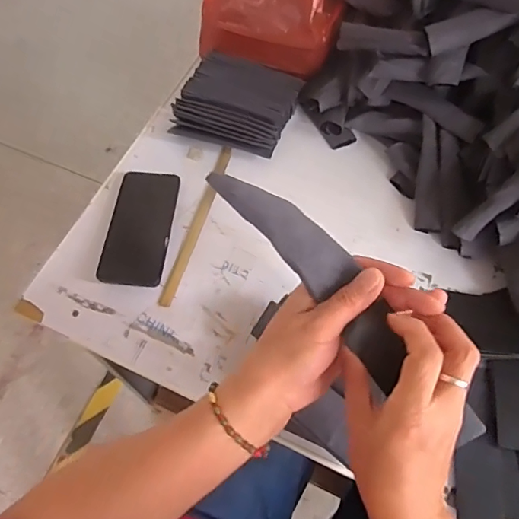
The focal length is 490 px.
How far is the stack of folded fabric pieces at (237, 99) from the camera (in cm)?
71.1
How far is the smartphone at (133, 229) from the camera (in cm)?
62.5
